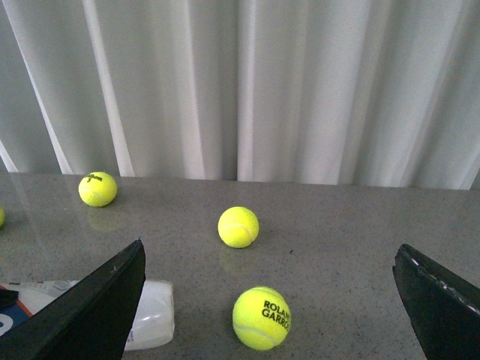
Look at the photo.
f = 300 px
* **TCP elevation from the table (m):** 0.275
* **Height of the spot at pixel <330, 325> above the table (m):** 0.000
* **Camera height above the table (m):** 0.344
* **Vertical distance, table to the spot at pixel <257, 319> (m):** 0.054
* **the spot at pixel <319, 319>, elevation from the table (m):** 0.000
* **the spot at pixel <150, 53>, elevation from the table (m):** 0.274
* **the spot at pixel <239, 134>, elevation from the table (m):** 0.113
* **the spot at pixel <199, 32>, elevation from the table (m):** 0.313
